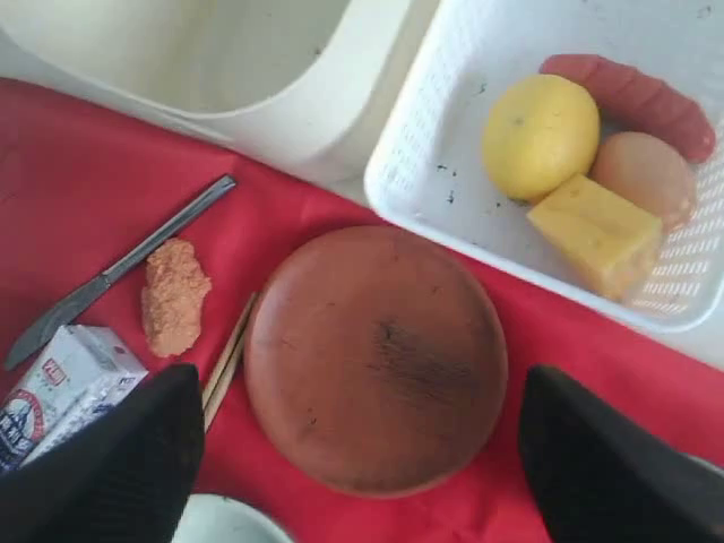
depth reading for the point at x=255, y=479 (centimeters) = 33.2
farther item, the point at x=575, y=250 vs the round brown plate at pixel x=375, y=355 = round brown plate at pixel x=375, y=355
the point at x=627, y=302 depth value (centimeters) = 26.7
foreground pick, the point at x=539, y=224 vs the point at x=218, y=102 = point at x=539, y=224
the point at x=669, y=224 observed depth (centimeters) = 26.7
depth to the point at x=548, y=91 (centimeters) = 26.8
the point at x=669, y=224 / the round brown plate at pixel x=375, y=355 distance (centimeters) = 16.4
